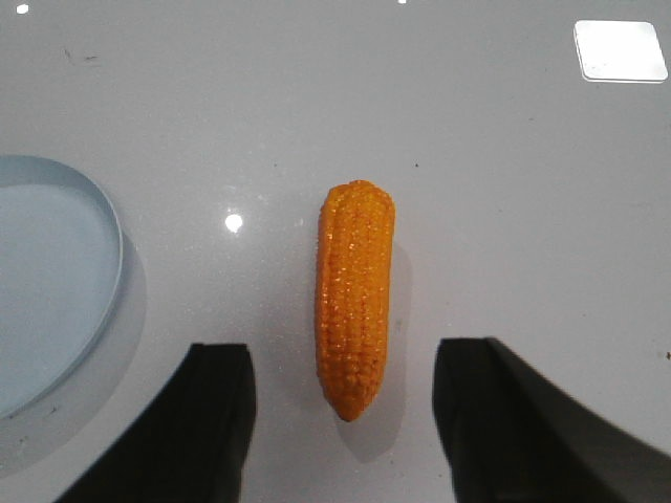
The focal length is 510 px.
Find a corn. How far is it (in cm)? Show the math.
Location: (358, 215)
Endpoints: (344, 419), (359, 181)
Apparent size = √((359 - 344)² + (419 - 181)²) = 238 px
True size ≈ 13.3 cm
Depth = focal length · true size / apparent size = 510 · 13.3 / 238 = 28.5 cm
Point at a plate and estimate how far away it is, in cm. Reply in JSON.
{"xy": [61, 241], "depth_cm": 33.8}
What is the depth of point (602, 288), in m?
0.311
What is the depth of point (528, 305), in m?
0.307
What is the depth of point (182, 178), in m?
0.360
